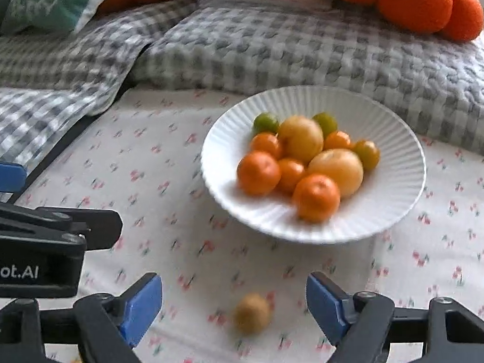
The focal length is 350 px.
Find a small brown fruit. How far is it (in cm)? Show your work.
Pixel: (252, 312)
Edges: (234, 310), (270, 322)
Size in pixels = sqrt((270 - 234)^2 + (322 - 310)^2) = 38 px
Actual size: about 2.8 cm
Depth = focal length * actual size / size in pixels = 350 * 2.8 / 38 = 25.8 cm
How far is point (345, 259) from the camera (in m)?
0.29
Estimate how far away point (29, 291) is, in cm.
8.2
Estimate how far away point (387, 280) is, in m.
0.27
